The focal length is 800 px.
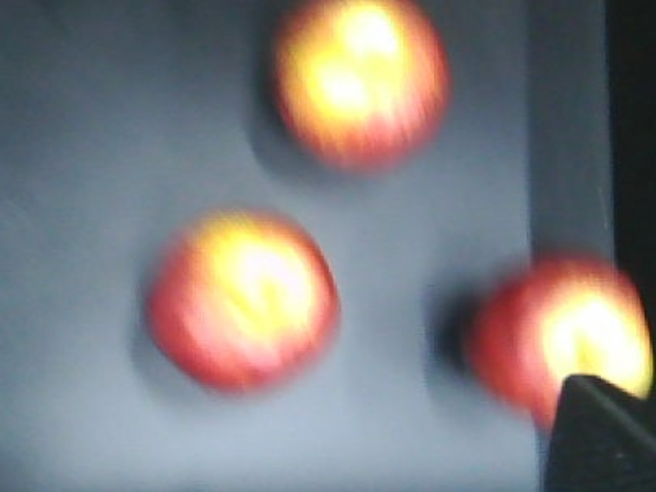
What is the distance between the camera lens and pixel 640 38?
1.344ft

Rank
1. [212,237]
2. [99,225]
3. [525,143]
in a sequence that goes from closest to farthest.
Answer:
[212,237] → [99,225] → [525,143]

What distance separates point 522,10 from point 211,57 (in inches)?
6.74

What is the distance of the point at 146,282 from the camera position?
13.96 inches

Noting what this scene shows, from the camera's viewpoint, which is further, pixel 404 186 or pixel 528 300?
pixel 404 186

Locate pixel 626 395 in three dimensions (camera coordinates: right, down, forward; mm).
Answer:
(40, 20, 111)

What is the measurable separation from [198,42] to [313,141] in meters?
0.084

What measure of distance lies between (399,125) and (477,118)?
3.49 inches

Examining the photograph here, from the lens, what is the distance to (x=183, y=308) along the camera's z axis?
0.294 metres

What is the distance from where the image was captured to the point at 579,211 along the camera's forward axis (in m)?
0.415

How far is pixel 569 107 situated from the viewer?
1.396 ft

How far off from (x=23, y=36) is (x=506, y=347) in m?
0.250

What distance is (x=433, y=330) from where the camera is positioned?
384mm

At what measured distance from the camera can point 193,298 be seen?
295 mm

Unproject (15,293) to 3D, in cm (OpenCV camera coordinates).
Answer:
(-13.6, 2.1, 34.2)

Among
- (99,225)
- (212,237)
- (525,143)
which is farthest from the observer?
(525,143)

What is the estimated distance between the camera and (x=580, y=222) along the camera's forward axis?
1.357ft

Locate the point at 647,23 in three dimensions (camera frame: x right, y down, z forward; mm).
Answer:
(156, -110, 408)

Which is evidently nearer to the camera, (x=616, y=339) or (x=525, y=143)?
(x=616, y=339)

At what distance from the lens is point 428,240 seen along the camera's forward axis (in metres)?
0.393

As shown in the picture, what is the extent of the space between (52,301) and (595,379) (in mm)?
277

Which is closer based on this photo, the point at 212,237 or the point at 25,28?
the point at 212,237

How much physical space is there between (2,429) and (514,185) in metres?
0.266
